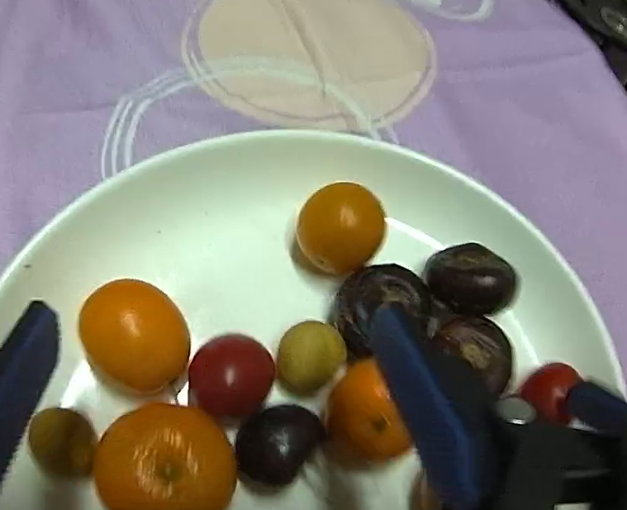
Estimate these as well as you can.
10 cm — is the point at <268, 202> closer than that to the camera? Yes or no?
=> No.
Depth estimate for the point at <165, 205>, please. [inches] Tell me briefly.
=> The camera is separated from the point at <165, 205> by 8 in.
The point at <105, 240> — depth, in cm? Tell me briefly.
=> The point at <105, 240> sits 18 cm from the camera.
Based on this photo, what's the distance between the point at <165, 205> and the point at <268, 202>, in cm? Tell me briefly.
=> The distance of the point at <165, 205> from the point at <268, 202> is about 4 cm.
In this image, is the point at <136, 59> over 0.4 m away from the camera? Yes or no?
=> No.
